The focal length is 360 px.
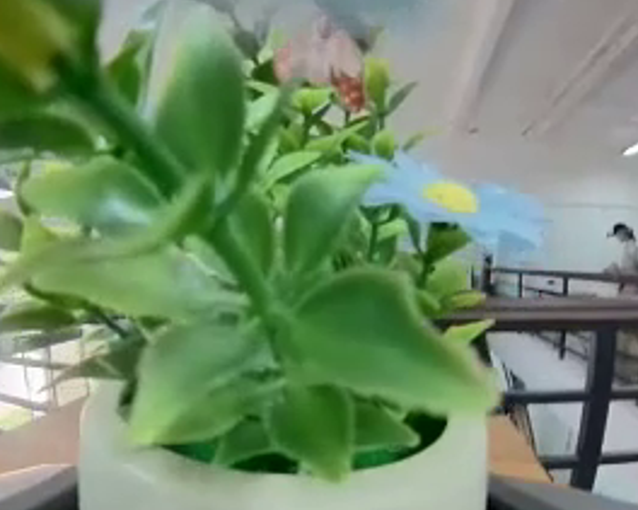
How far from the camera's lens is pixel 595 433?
79.9cm

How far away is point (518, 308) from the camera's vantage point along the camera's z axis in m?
0.868

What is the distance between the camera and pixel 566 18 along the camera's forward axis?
3428mm

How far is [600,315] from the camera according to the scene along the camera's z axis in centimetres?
80.4

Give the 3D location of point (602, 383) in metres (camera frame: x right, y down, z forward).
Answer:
(0.750, 0.311, 0.805)

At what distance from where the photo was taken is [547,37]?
3.846 meters

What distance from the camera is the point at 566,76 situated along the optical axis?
15.029ft

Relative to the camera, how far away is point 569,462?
31.74 inches

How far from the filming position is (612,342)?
0.805 meters

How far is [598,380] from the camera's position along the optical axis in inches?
31.90
